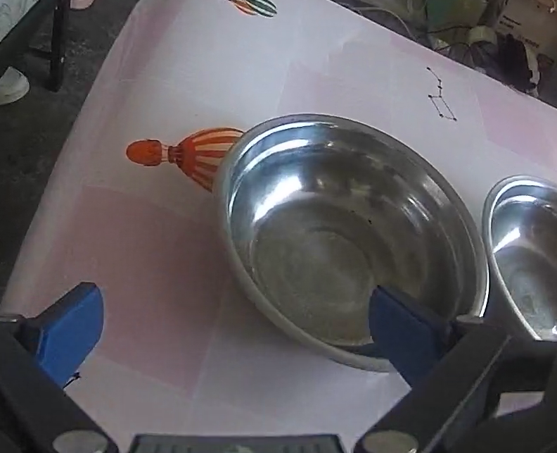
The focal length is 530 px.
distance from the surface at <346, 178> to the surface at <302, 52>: 175 mm
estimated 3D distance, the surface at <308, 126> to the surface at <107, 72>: 171 mm
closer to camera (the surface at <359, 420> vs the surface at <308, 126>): The surface at <359, 420>
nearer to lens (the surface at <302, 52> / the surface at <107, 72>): The surface at <107, 72>
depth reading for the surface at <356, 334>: 292 mm
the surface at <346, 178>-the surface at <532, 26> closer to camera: The surface at <346, 178>
